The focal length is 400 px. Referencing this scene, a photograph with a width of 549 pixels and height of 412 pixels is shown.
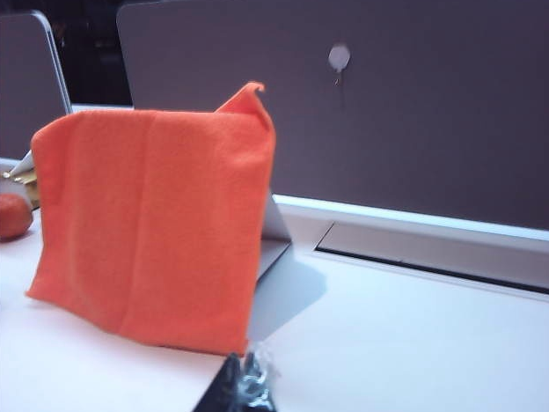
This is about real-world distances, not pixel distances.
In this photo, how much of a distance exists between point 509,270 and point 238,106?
397 mm

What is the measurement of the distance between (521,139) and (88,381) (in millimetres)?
577

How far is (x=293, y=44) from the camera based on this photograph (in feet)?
1.971

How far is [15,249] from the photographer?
0.635m

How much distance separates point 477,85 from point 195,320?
452 mm

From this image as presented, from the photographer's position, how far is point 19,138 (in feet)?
3.164

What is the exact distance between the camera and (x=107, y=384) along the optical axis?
1.238 feet

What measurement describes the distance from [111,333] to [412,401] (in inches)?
12.43

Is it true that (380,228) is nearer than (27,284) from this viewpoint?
No

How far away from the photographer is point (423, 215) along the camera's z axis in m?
0.625

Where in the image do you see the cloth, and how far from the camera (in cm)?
[152, 224], 42.7 cm

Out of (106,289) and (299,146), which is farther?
(299,146)

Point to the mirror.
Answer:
(274,237)

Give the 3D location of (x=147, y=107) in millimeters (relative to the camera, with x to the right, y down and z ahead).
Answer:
(-243, -188, 772)

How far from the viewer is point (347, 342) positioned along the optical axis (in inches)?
16.21

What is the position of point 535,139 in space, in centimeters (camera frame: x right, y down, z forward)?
(33.8, -8.6, 51.5)

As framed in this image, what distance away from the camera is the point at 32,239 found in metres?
0.661

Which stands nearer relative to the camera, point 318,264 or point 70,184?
point 70,184

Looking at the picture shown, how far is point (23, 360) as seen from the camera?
411 mm
